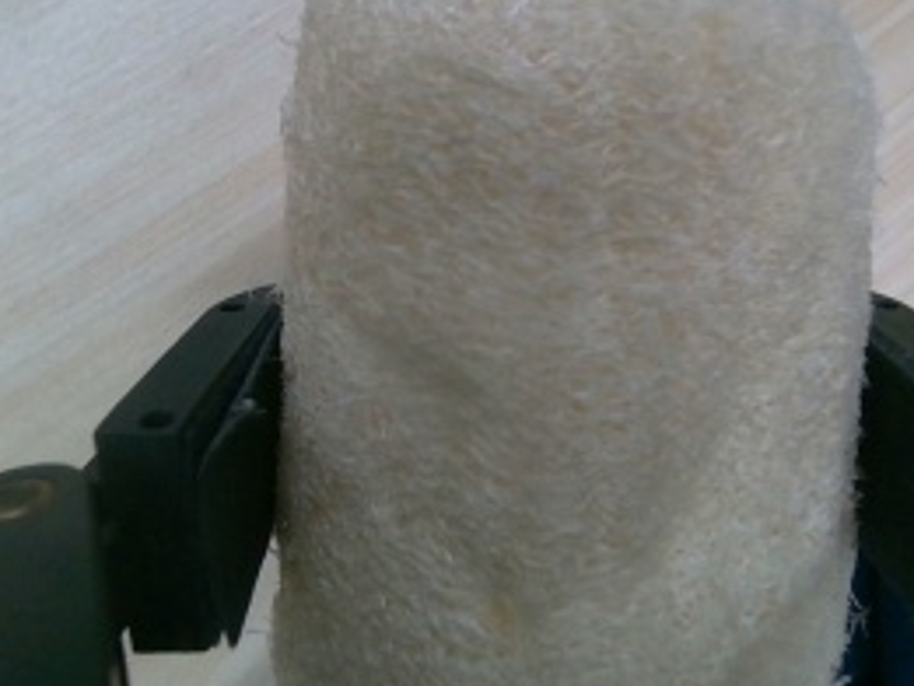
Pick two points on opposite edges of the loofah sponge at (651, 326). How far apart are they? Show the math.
Actual size: about 5.8 cm
Edges: (288, 319), (862, 331)
Size in the image = sqrt((862 - 288)^2 + (331 - 319)^2) = 574 px
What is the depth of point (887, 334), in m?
0.082
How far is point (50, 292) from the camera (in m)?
0.151
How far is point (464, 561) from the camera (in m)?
0.070
